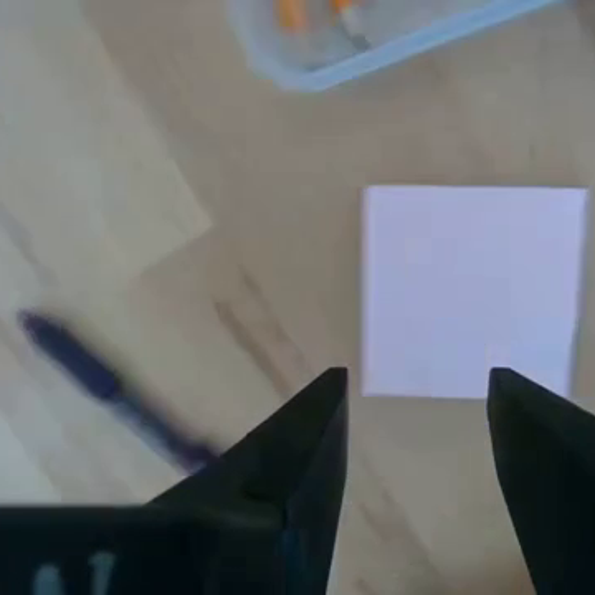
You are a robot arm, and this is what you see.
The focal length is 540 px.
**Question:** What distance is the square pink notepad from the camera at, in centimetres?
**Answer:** 19.2

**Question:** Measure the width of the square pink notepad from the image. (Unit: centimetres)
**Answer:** 7.9

